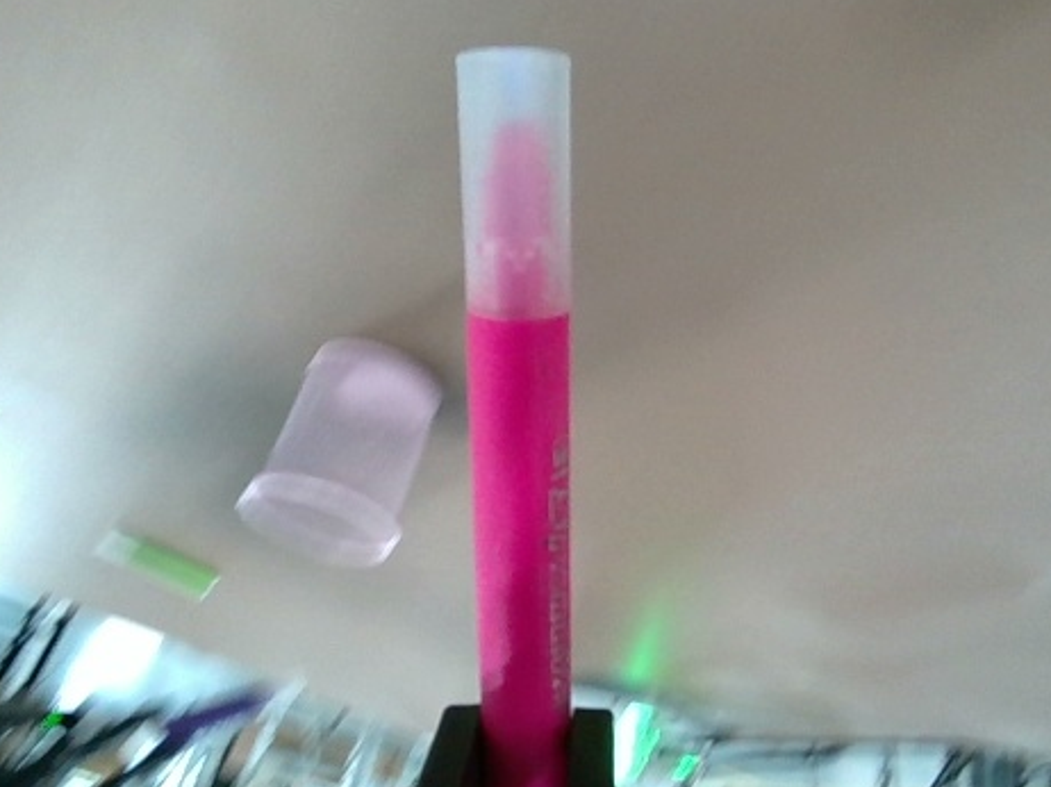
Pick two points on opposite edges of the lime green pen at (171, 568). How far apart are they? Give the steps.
Physical span ~ 12.9 cm
Opposite edges: (103, 538), (213, 586)
Span in the image = sqrt((213 - 103)**2 + (586 - 538)**2) = 120 px
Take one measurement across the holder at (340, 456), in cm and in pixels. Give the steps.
Physical span ~ 8.0 cm
Opposite edges: (286, 422), (410, 487)
Span in the image = sqrt((410 - 286)**2 + (487 - 422)**2) = 140 px
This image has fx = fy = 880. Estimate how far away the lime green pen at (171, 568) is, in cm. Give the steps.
Distance from the camera = focal length * physical span / span in the image = 880 * 12.9 / 120 = 94.6 cm
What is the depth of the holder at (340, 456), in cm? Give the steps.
Distance from the camera = focal length * physical span / span in the image = 880 * 8.0 / 140 = 50.3 cm
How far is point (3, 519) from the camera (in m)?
0.994
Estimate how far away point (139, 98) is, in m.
0.378
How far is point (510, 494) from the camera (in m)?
0.129
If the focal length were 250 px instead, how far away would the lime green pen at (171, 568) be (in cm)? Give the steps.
Distance from the camera = focal length * physical span / span in the image = 250 * 12.9 / 120 = 26.9 cm
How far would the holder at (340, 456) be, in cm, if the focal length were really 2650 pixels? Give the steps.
Distance from the camera = focal length * physical span / span in the image = 2650 * 8.0 / 140 = 151.4 cm
